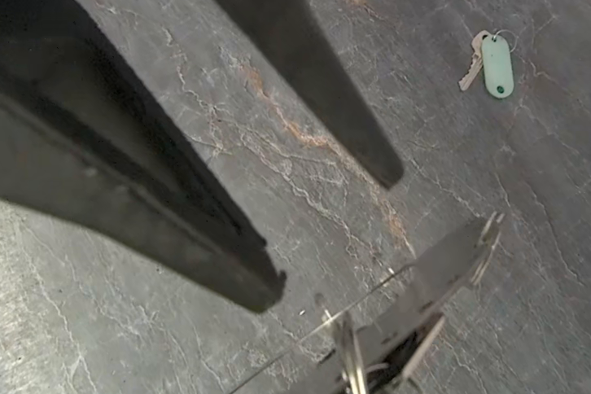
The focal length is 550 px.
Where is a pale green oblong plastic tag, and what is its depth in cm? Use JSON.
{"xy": [497, 52], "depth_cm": 42.9}
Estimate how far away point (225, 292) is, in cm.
10.4
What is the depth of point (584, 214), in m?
0.400
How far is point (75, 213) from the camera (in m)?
0.090
